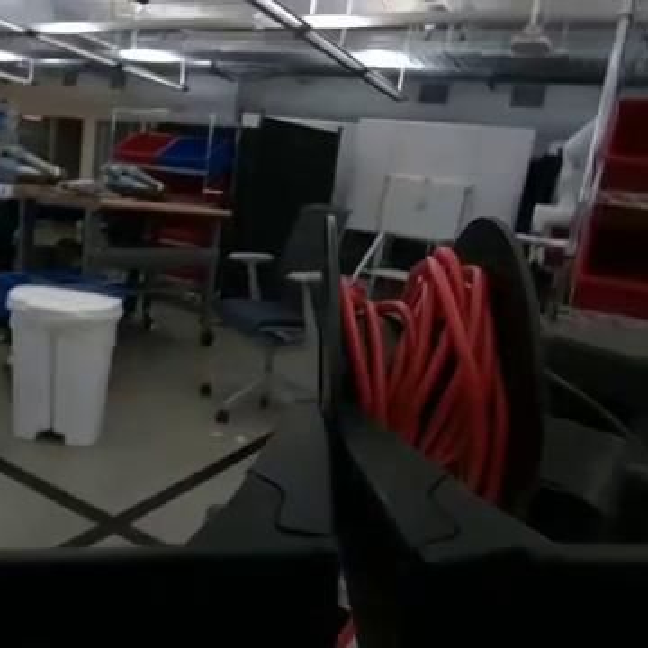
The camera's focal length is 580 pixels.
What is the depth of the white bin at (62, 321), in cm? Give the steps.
Actual size ≈ 37.8 cm
Edge pixels: (14, 359), (108, 372)
Size in the image = sqrt((108 - 14)^2 + (372 - 359)^2) = 95 px
Distance from the camera = focal length * actual size / size in the image = 580 * 37.8 / 95 = 230.8 cm
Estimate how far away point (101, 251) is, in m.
3.36
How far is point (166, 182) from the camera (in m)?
5.04
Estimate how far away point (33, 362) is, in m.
2.36
